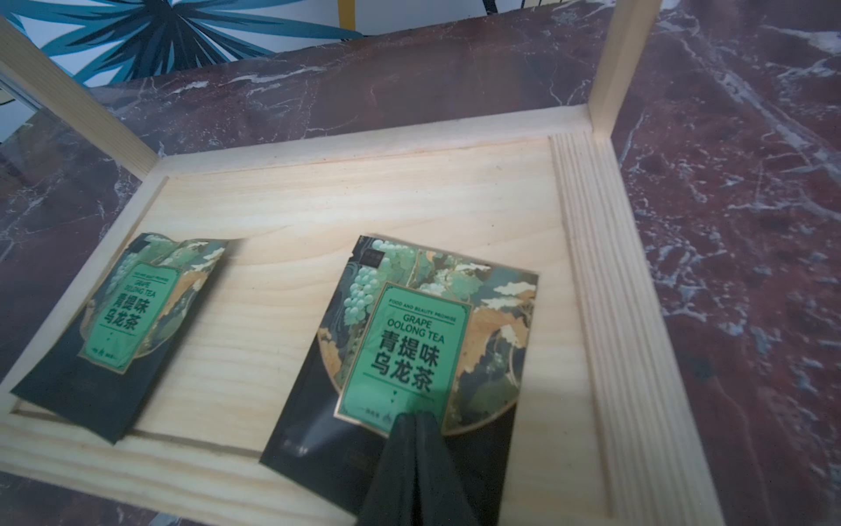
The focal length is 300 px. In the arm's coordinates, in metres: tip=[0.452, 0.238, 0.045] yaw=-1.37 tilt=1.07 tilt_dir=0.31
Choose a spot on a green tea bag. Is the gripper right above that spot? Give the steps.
Green tea bag: at (422, 346)
Going straight down, the gripper lands at: (419, 430)
Gap right in the picture ≈ 0.003 m
Gap up in the picture ≈ 0.025 m
Picture right, in the arm's axes = (cos(yaw), sin(yaw)) = (cos(-1.37), sin(-1.37)) = (0.199, -0.980)
Picture up, in the arm's axes = (-sin(yaw), cos(yaw)) = (0.980, 0.199)
Move = gap right × picture right + gap up × picture up = 0.003 × (0.199, -0.980) + 0.025 × (0.980, 0.199) = (0.025, 0.002) m
New position = tip + move = (0.452, 0.238) + (0.025, 0.002) = (0.477, 0.240) m
Distance to move = √(0.025² + 0.002²) = 0.025 m
Lined up (within 0.02 m)? 0.025 ≥ 0.02, so no
